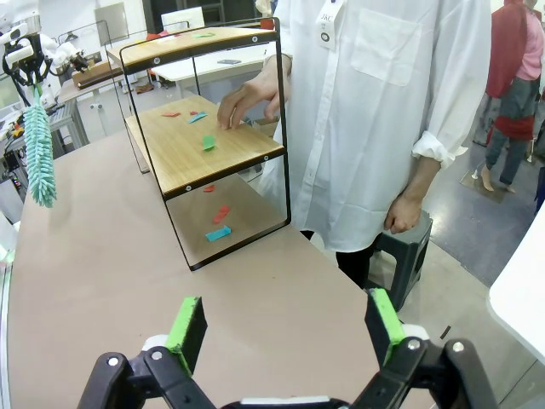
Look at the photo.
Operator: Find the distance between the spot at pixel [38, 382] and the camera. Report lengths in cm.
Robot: 33 cm
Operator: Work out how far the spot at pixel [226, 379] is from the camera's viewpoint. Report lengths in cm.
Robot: 35 cm
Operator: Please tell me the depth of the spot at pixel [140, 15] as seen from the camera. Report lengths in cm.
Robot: 472 cm
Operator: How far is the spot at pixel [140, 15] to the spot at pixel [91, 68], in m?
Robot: 3.97 m
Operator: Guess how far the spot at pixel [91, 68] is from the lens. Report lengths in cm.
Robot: 199 cm
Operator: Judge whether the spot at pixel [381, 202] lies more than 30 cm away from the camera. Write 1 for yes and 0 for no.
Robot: 1
